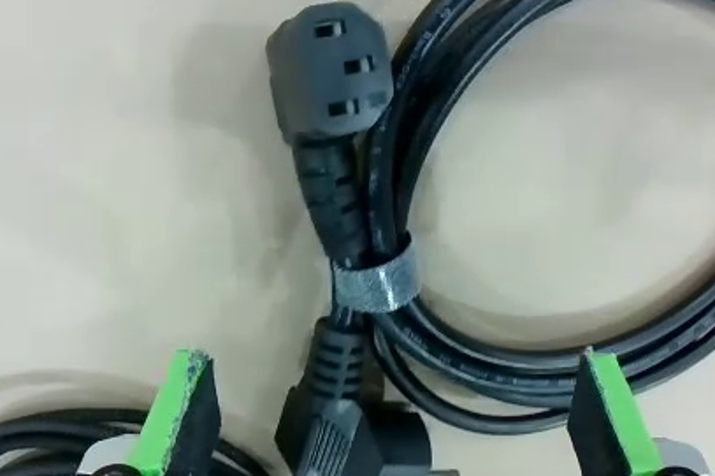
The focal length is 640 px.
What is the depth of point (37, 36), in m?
0.128
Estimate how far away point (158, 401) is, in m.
0.122
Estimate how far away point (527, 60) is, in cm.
14.8
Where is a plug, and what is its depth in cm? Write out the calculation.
Pixel: (355, 454)
Opposite edges: (289, 467), (385, 402)
Apparent size = sqrt((385 - 289)**2 + (467 - 402)**2) = 116 px
True size ~ 3.2 cm
Distance from the camera = focal length * true size / apparent size = 640 * 3.2 / 116 = 17.7 cm
